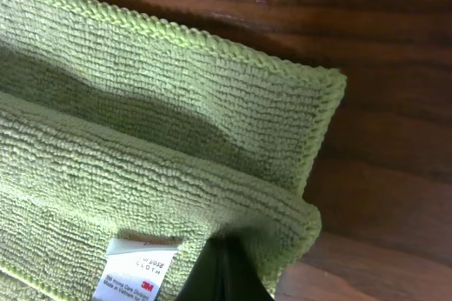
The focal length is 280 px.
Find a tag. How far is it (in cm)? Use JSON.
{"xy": [139, 260], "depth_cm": 10.2}
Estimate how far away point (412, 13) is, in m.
0.062
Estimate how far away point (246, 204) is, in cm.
8.0
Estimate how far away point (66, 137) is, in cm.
8.8
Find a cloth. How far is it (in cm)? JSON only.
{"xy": [133, 130], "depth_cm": 9.0}
